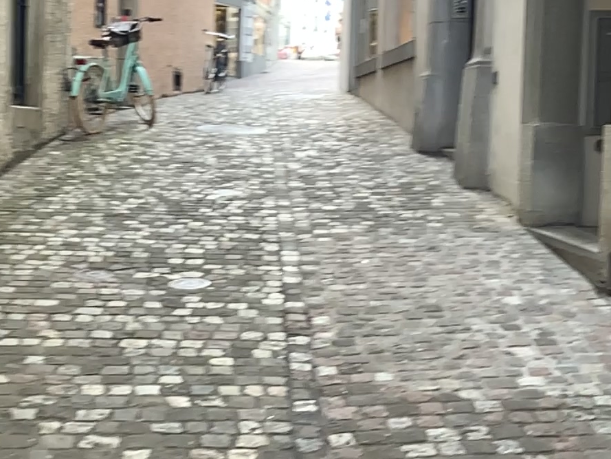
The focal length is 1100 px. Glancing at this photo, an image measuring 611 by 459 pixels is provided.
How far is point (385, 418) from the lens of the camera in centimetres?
357

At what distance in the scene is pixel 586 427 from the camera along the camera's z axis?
3469mm

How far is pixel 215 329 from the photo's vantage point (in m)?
4.43

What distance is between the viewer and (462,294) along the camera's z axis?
493cm

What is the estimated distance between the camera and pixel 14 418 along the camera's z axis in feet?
11.4

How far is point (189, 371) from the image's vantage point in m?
3.96
